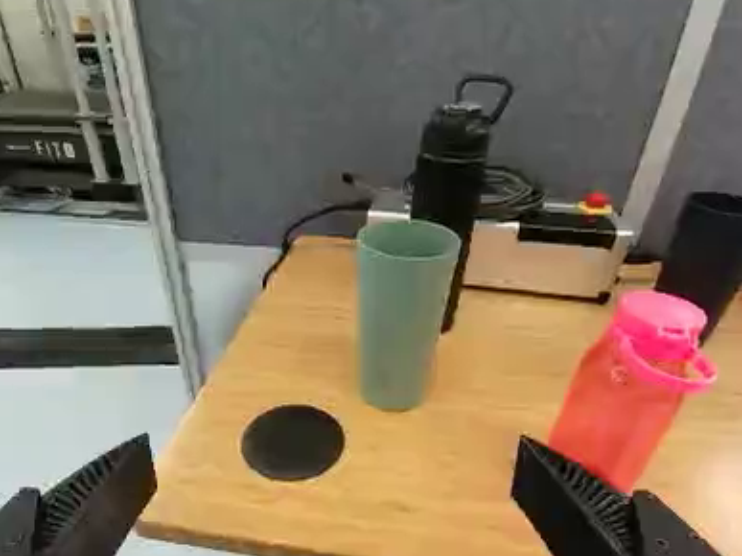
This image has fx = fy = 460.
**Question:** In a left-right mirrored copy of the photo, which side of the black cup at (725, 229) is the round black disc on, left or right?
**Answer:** right

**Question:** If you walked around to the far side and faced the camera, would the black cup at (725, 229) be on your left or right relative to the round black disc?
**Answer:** left

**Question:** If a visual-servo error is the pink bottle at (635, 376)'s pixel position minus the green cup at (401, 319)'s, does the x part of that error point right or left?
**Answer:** right

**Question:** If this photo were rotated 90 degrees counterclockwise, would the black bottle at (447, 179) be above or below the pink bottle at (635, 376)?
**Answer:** below

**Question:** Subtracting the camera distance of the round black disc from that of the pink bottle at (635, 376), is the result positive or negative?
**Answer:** negative

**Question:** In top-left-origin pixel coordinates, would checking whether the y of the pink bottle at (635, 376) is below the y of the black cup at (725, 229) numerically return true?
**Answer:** no

